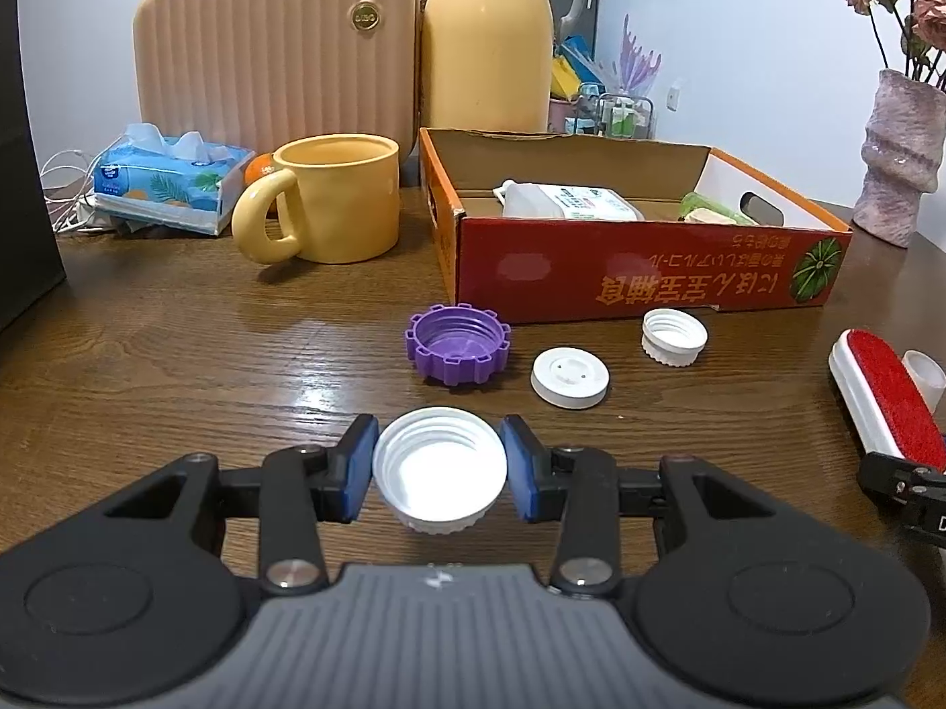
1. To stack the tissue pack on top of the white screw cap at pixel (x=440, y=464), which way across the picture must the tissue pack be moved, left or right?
right
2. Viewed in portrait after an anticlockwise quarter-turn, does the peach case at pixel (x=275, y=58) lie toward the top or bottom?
bottom
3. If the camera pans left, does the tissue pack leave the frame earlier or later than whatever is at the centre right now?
later
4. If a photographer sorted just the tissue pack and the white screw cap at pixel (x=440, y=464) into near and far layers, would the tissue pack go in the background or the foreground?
the background
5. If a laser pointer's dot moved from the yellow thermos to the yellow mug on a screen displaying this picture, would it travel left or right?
left
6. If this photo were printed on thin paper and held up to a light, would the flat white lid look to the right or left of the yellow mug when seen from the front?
right
